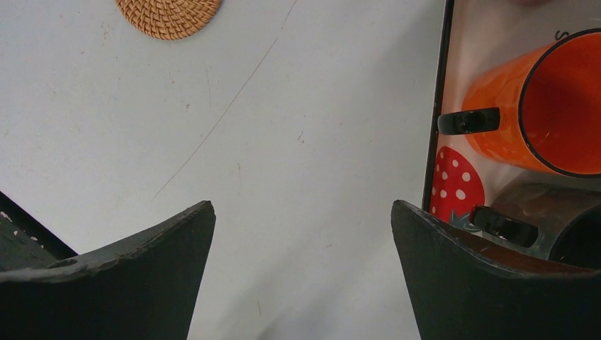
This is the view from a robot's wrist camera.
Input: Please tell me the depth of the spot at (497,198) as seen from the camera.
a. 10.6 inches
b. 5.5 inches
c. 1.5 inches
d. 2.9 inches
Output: a
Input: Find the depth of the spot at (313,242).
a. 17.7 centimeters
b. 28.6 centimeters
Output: b
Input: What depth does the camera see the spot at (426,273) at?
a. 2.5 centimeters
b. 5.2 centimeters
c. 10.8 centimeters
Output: c
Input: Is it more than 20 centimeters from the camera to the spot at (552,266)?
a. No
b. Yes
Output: a
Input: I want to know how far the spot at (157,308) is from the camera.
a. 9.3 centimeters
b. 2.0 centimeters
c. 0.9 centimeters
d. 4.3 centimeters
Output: a
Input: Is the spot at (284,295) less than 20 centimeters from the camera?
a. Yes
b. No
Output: b
